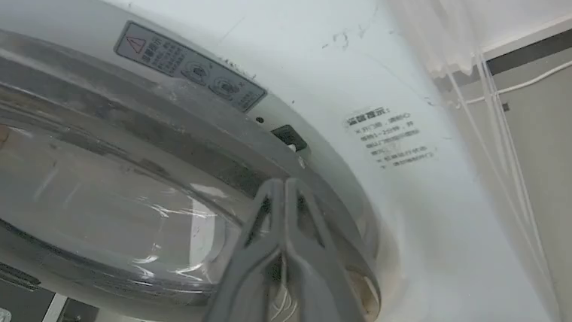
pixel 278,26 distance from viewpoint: 14.6 centimeters.
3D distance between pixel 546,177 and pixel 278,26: 62.4 centimeters.
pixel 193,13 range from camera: 14.8 centimeters.
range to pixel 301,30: 14.4 centimeters.
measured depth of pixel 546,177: 60.0 centimeters.
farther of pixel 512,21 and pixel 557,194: Pixel 512,21.
